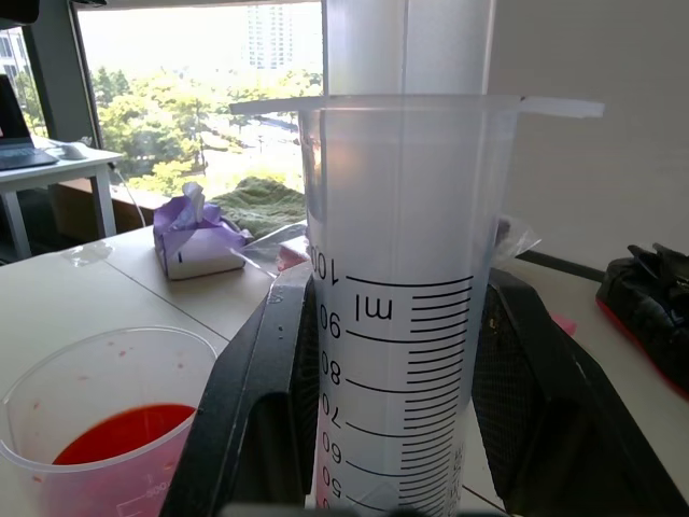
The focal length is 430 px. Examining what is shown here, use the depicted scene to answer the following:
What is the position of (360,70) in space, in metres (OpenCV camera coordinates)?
(0.003, -0.030, 0.068)

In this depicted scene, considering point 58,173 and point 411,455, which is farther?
point 58,173

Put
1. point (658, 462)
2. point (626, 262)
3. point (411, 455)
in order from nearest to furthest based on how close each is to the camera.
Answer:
point (658, 462)
point (411, 455)
point (626, 262)

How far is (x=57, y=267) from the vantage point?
1.814 ft

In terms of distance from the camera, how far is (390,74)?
2.59 inches

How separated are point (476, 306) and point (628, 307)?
0.410m

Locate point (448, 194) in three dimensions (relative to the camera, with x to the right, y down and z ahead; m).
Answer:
(0.017, -0.010, 0.067)

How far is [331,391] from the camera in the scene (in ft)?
0.275

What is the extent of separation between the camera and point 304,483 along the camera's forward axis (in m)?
0.070

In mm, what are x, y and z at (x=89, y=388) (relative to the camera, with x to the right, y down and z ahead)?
(-137, 71, 231)

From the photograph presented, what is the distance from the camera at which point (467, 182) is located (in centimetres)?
6.7

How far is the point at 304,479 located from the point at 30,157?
113.0 cm

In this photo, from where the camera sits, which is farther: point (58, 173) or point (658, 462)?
point (58, 173)

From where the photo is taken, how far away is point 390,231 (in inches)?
2.68

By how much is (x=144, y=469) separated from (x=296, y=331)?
0.142 metres

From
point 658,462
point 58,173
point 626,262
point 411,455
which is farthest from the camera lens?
point 58,173

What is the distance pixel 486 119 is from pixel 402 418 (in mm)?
54

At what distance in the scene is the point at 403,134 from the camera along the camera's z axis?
64mm

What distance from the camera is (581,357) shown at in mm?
63

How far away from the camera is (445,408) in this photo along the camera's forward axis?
8.0 cm

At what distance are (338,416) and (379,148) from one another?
52 mm

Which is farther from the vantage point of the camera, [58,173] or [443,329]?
[58,173]
